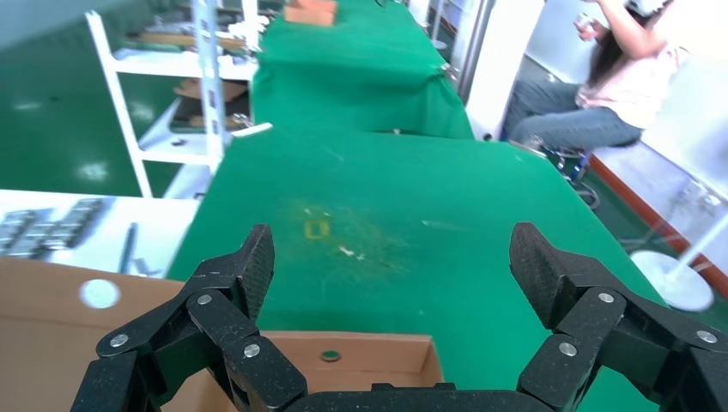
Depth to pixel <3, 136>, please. Roughly 191.4 centimetres
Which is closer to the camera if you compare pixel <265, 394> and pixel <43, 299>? Pixel <265, 394>
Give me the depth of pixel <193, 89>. Roughly 152.3 centimetres
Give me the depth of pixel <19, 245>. Roughly 51.5 centimetres
